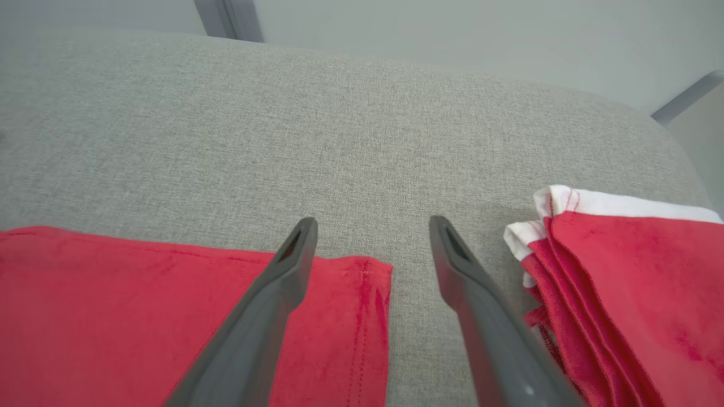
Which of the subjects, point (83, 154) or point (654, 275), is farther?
point (83, 154)

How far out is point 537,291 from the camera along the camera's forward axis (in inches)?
5.64

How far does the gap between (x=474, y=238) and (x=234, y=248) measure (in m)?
0.14

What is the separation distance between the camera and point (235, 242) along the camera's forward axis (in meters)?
0.16

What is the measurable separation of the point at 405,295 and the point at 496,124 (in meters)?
0.16

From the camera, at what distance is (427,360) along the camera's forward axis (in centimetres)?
14.4

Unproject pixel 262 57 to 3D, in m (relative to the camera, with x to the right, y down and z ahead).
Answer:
(-0.083, -0.122, 0.236)

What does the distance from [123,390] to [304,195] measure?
129mm

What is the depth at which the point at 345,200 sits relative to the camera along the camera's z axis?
0.578 ft

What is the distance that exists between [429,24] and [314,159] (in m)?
0.45

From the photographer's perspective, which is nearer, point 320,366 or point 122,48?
point 320,366

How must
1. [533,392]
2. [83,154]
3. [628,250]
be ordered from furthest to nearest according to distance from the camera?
[83,154] → [628,250] → [533,392]

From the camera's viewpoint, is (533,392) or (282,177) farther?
(282,177)

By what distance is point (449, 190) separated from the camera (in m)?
0.19

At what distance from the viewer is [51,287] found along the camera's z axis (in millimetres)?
136

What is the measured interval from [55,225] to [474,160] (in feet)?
0.88

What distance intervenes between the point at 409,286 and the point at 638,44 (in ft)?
2.21

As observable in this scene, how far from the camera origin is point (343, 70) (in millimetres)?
238

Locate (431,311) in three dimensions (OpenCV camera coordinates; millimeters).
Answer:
(39, 62, 154)

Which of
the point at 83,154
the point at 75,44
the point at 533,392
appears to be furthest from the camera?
the point at 75,44

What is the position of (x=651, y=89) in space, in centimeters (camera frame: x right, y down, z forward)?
(62.6, -24.0, 56.5)

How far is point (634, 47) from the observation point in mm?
488

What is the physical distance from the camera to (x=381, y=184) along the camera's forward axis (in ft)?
0.61
